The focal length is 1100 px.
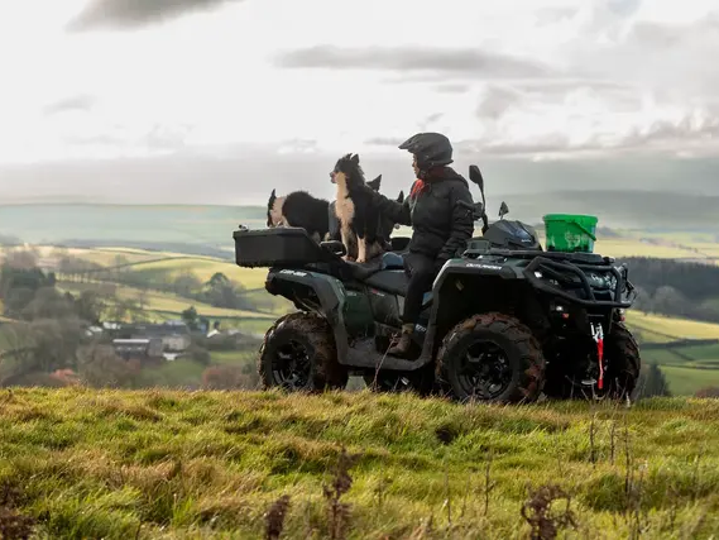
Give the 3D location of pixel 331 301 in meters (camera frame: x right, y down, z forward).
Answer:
(-0.33, 0.38, 13.07)

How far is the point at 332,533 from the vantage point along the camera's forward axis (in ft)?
16.0

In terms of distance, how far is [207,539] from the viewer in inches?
227

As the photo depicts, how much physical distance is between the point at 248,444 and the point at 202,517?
2450 millimetres

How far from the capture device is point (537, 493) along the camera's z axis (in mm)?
5173

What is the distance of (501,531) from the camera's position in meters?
6.00

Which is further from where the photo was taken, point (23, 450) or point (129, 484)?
point (23, 450)

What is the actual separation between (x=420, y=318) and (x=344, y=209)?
1.73 metres

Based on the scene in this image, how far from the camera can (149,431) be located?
9.43 metres

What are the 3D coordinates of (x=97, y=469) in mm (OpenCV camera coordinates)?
(-1757, 1341, 7376)

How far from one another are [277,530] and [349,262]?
8.78 meters

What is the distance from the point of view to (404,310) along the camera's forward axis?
12410mm

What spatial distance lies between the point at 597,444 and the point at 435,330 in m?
3.35

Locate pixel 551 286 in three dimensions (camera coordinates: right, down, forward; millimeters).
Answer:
(1988, 170, 11396)

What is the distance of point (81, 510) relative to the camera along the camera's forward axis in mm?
6361

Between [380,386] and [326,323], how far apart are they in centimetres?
126

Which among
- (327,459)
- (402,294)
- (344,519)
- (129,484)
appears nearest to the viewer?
(344,519)

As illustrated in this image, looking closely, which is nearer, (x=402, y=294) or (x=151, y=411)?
(x=151, y=411)

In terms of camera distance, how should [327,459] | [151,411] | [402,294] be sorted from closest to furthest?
[327,459]
[151,411]
[402,294]

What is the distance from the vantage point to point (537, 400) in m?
11.5

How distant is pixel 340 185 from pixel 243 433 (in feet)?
14.3

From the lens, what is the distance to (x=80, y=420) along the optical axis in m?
9.98

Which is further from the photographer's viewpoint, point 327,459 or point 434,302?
point 434,302
